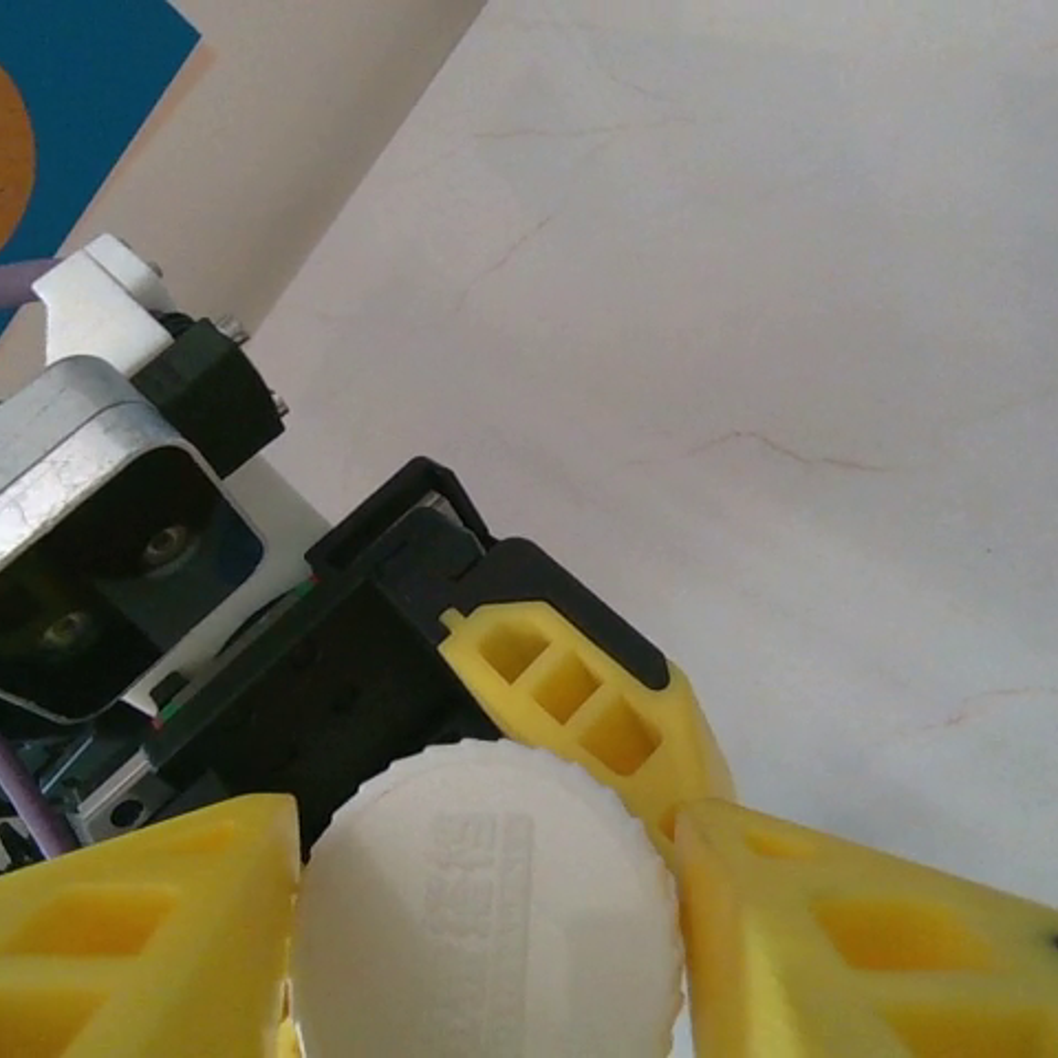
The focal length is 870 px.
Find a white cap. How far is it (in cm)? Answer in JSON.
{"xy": [488, 913], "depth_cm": 8.6}
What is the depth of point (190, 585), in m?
0.132
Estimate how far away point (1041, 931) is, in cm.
6.4
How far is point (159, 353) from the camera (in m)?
0.129
